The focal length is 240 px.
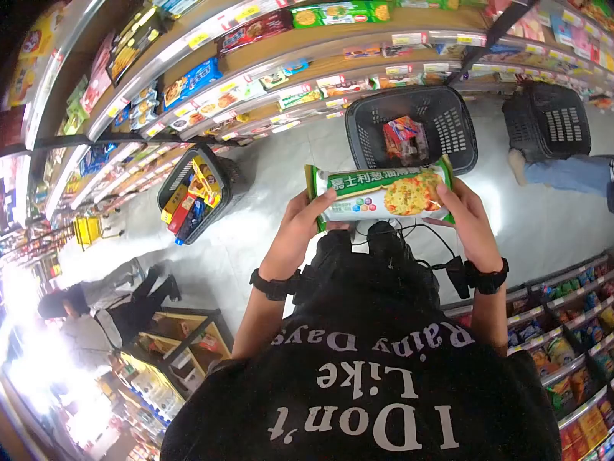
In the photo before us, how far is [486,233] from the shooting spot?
0.256 metres

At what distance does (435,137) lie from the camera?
1.074 m

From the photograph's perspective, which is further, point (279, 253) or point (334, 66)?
point (334, 66)

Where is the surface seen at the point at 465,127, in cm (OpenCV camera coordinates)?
(63.6, -42.7, 73.5)

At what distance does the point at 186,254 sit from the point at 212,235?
17.49 inches

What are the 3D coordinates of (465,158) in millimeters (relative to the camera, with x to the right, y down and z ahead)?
(672, -317, 814)

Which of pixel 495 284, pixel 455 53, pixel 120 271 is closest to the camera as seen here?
pixel 495 284

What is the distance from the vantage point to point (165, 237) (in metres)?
1.885

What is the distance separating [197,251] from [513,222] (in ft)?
7.591

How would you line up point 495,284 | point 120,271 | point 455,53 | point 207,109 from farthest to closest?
point 120,271 > point 207,109 > point 455,53 > point 495,284

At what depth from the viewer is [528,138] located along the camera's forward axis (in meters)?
0.813

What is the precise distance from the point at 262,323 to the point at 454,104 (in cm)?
104.9

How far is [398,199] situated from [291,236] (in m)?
0.152

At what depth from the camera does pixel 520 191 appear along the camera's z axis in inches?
39.71

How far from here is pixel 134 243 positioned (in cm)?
199.6

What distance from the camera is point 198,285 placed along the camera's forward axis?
5.955ft

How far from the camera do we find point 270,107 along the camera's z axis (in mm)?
963

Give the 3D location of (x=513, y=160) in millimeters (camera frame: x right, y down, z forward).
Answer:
(1251, -445, 982)

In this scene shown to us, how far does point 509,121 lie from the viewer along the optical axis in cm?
88.1

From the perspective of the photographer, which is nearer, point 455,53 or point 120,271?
point 455,53

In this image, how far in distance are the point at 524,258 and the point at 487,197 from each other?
53.7 cm

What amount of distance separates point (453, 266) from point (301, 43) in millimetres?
622

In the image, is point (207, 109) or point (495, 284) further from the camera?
point (207, 109)
